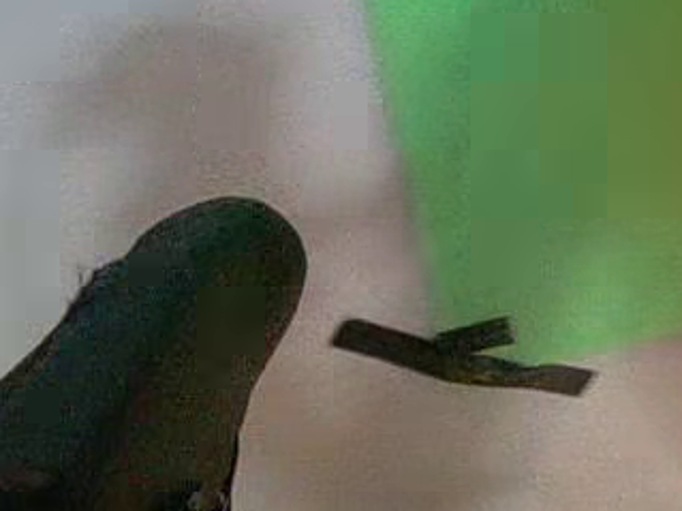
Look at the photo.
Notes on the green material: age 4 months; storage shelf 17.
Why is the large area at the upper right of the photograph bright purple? The large area at the upper right is in fact green, not purple.
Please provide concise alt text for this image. A dark rounded shape and a small dark branching strip appear against a pale surface with a green area.
what depth is the point at (43,99) at
In cm, please. 26.1
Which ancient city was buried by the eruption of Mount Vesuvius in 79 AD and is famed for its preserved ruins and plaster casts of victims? The city was Pompeii.
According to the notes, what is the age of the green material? The notes state that the green material is 4 months old.
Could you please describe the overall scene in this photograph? The photograph is a blurry, low-resolution view of a pale surface with a bright green area at the upper right. A dark, rounded shape extends in from the lower left. Near the lower edge of the green area lies a small dark object made up of strips that meet at an angle.
Nearer to camera: the point at (576,291), or the point at (107,507)? point at (107,507)
Is the point at (191,176) set back farther from the camera than the point at (152,296)? (Y/N) Y
